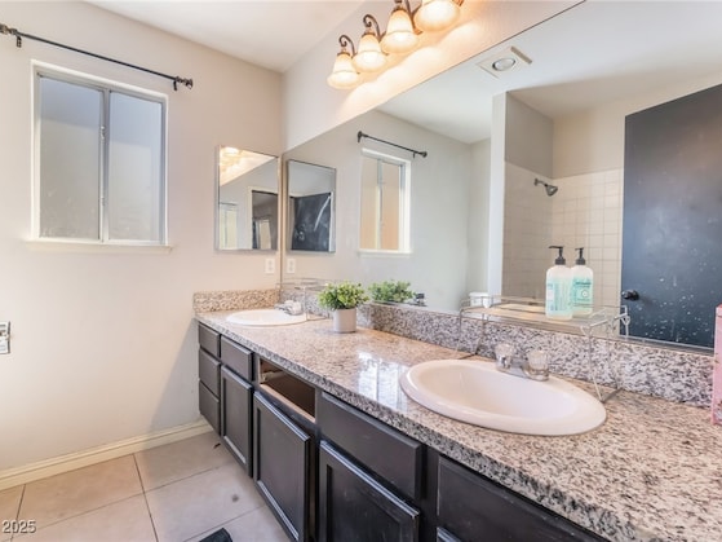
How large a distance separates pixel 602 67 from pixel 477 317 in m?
0.86

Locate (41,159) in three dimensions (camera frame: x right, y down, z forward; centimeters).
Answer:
(-159, -56, 184)

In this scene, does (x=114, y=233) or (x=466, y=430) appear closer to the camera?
(x=466, y=430)

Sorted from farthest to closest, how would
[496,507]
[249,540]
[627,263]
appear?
[249,540] → [627,263] → [496,507]

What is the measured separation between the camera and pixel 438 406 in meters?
0.78

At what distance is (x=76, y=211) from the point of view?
1941 mm

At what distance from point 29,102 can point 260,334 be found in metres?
1.56

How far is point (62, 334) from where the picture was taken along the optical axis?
1.87m

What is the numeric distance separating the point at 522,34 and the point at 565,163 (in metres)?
0.46

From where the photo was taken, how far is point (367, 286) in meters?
1.88

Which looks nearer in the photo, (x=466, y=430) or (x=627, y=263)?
(x=466, y=430)

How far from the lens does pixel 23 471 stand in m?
1.80

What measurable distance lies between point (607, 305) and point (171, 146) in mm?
2292

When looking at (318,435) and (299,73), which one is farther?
(299,73)

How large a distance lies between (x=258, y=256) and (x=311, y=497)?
1659 mm

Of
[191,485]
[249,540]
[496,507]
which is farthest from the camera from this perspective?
[191,485]

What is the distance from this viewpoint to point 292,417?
1.24 metres

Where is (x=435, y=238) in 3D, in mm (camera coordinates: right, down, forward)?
(337, -145, 1556)

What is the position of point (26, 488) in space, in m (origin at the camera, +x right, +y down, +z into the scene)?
(-1.61, 1.05, 1.78)

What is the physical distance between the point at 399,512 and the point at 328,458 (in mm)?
297

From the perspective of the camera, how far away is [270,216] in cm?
248

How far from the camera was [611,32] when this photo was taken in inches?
38.3

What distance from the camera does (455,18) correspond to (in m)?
1.28
